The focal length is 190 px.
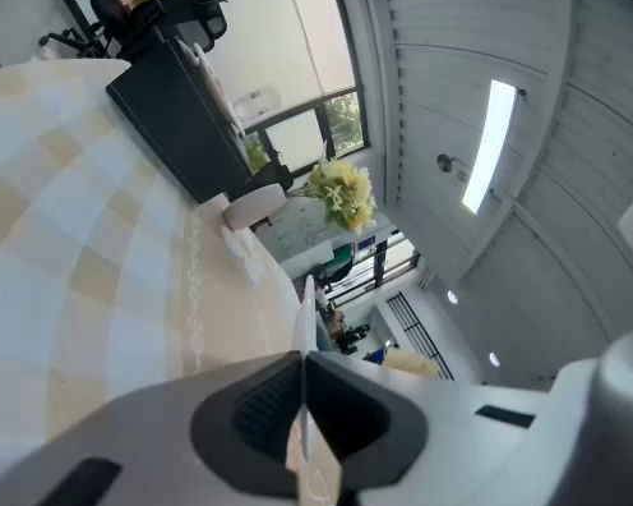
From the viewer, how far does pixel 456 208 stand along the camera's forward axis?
2.23 m

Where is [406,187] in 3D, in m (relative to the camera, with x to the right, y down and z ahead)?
(1.507, -1.097, 2.993)

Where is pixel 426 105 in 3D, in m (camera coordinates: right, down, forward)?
(1.318, -1.732, 1.791)

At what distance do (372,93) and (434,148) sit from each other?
1.10 metres

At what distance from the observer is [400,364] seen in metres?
0.16

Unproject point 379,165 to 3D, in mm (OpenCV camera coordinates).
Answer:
(1040, -1428, 2937)

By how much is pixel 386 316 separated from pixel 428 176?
2.78 metres

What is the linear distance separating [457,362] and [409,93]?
4586 mm

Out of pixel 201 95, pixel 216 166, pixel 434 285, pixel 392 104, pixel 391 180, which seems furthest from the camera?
pixel 434 285

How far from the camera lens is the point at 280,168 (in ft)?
7.34

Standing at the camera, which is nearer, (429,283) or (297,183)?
(297,183)

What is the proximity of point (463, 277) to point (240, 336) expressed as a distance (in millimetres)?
3430

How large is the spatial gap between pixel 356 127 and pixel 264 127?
4.604 ft

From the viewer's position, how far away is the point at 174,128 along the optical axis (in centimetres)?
17.2

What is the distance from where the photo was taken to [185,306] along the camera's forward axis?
14.7cm

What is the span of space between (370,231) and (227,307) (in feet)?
11.63

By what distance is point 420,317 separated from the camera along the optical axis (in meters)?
3.70

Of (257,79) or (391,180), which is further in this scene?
(391,180)

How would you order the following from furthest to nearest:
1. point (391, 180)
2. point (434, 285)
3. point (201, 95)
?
1. point (434, 285)
2. point (391, 180)
3. point (201, 95)

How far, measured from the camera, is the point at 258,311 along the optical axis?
0.30 metres

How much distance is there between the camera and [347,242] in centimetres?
341.8

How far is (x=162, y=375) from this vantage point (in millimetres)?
89

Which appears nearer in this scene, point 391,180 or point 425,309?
point 391,180
